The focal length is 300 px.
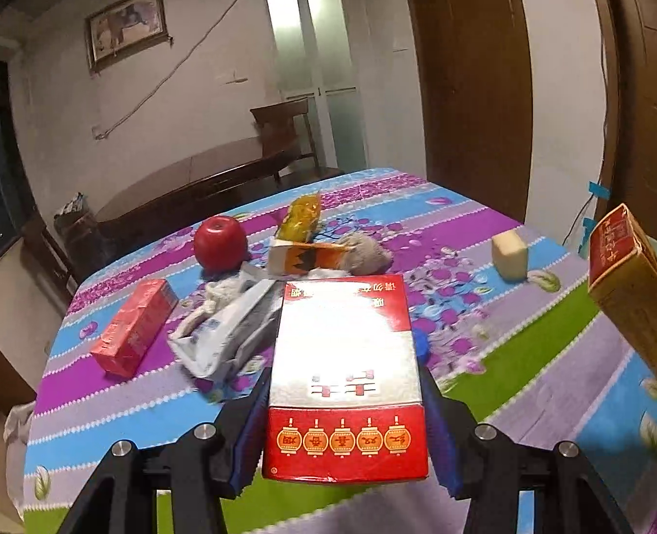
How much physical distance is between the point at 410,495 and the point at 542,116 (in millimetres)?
1600

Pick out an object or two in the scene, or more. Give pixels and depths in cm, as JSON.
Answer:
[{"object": "yellow packet", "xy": [303, 216], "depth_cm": 40.6}, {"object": "red carton", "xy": [135, 326], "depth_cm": 26.8}, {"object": "cream block", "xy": [510, 255], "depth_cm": 26.9}, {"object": "striped tablecloth", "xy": [517, 355], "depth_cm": 20.3}, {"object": "red apple", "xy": [220, 243], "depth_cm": 36.1}, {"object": "grey wad", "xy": [371, 253], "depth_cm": 30.9}]

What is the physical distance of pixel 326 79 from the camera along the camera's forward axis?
2.046m

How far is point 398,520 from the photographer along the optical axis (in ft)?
0.401

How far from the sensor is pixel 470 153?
5.934 ft

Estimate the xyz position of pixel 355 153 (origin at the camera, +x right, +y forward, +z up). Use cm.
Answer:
(22.3, 243.7, 98.5)

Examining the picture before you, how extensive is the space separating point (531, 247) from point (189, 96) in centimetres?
215.2

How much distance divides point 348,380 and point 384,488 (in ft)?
0.348

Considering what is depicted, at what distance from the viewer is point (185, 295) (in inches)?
14.20

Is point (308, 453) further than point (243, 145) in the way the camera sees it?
No

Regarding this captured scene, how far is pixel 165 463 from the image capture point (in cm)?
6.0

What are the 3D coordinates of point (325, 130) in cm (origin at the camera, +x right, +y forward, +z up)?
(-3.5, 224.9, 110.9)

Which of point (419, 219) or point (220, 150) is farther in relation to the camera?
point (220, 150)

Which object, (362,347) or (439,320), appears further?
(439,320)

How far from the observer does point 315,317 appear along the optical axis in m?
0.118

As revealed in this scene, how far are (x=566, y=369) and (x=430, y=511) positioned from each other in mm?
162

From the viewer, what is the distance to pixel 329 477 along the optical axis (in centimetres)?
7.6

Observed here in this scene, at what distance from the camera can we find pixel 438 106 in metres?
1.759
